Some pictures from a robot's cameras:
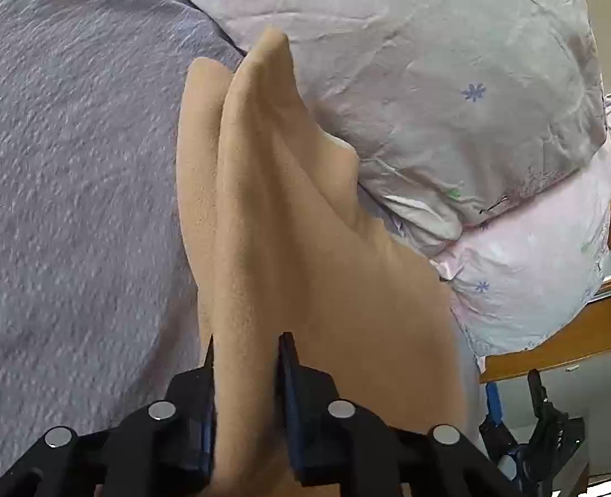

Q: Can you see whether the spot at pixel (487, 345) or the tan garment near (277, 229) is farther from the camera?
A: the spot at pixel (487, 345)
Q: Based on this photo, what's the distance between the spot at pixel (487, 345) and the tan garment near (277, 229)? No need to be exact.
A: 674 millimeters
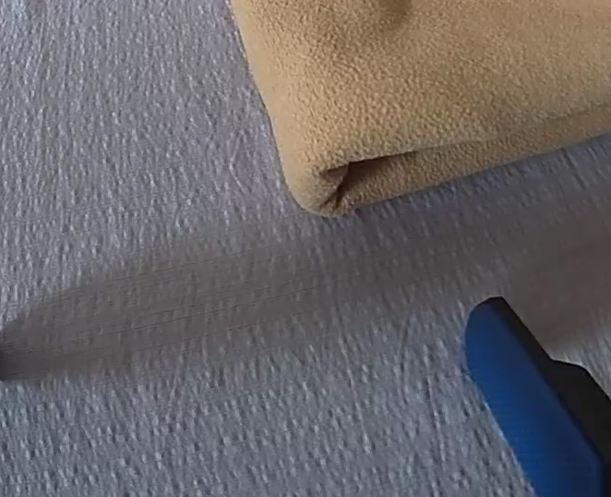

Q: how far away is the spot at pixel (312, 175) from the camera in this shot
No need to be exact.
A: 105 millimeters
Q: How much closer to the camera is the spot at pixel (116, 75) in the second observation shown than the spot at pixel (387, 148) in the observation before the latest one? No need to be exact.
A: 128 millimeters
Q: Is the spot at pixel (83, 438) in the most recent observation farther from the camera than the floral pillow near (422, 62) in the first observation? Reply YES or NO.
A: NO
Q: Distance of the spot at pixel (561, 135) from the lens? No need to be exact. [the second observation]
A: 135 millimeters
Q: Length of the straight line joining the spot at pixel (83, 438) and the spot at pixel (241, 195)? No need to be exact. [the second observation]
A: 65 millimeters
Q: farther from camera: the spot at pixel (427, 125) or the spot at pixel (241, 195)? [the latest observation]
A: the spot at pixel (241, 195)
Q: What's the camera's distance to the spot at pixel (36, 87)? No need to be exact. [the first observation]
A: 89 millimeters
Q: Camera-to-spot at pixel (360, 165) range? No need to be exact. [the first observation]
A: 289 millimeters
